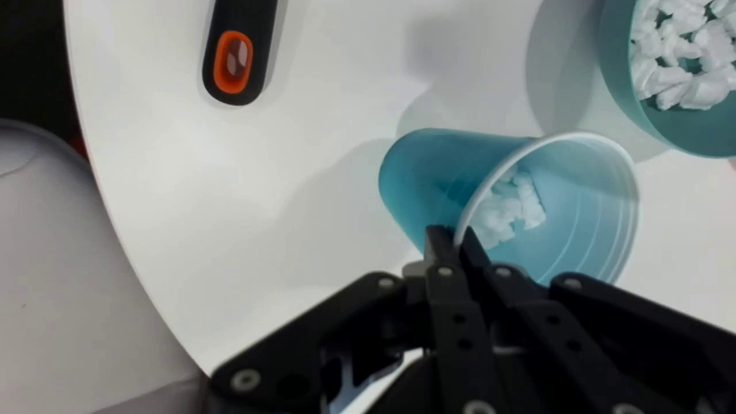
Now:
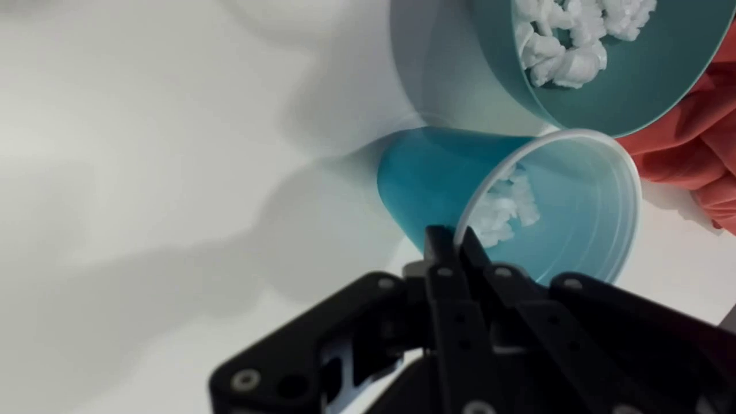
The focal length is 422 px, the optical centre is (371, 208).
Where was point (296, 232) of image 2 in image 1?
hidden
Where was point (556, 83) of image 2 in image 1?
[683, 106]
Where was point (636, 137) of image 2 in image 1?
out of view
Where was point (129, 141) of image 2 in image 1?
[337, 167]
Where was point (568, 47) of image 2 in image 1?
[696, 73]
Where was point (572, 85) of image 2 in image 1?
[700, 108]
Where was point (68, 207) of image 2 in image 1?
[299, 210]
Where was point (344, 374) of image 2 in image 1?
on the gripper
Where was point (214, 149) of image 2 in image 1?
hidden
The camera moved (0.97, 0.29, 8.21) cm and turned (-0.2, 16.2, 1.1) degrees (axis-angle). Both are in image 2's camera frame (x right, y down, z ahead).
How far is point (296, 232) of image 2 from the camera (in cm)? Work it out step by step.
Match in image 1: hidden, so can't triangulate
Depth ≈ 26.5 cm
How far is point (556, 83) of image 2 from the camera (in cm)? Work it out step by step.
Match in image 1: (683, 106)
Lens distortion: small
With the camera's turn undone = (683, 106) rotated by (0.2, -16.2, -1.1) degrees = (525, 115)
Disparity in y = 115 − 83 = 32 px
Pixels from centre = 115 − 208 = -93 px
Depth = (focal length × move down − pixels from centre × move ahead) ÷ disparity = (422 × 0.29 − (-93) × 8.21) ÷ 32 = (122.38 − (-763.53)) ÷ 32 = 885.91 ÷ 32 = 27.7 cm
